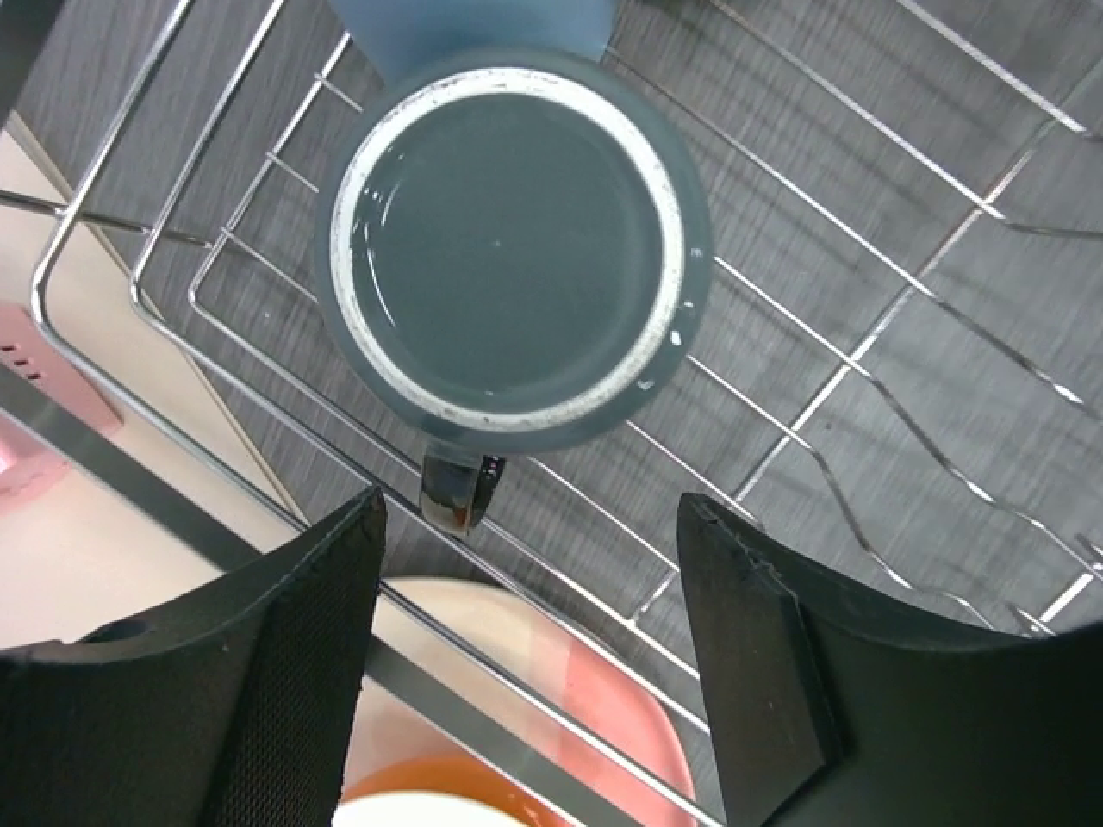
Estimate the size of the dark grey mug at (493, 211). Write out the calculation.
Real span ≈ 7.7 cm
Endpoints: (423, 73), (605, 429)
Span in pixels = √((605 − 423)² + (429 − 73)²) = 400 px
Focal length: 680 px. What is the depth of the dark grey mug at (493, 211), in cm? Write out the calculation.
Depth = focal length × real span / span in pixels = 680 × 7.7 / 400 = 13.1 cm
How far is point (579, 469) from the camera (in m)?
0.26
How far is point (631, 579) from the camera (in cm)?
26.3
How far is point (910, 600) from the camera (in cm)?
25.4
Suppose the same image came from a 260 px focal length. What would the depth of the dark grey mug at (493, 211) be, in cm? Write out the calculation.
Depth = focal length × real span / span in pixels = 260 × 7.7 / 400 = 5.0 cm
